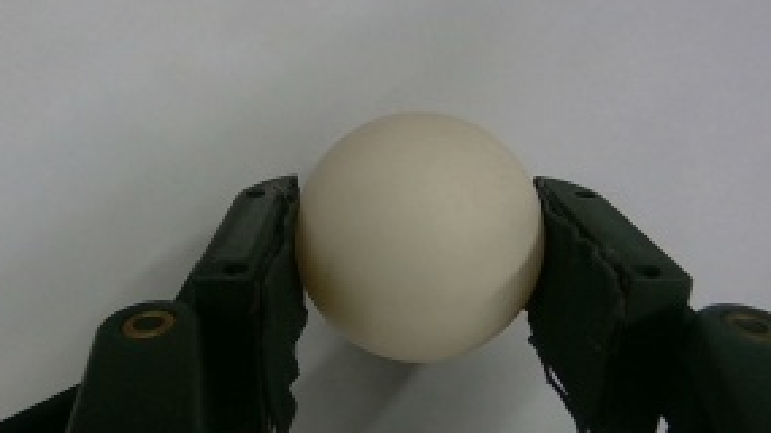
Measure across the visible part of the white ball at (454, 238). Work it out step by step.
Actual size: about 3.4 cm
Edge pixels: (298, 238), (542, 238)
Size in the image = 542 - 298 = 244 px
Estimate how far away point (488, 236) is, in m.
0.073
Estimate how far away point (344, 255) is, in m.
0.077
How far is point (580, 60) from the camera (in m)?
0.155
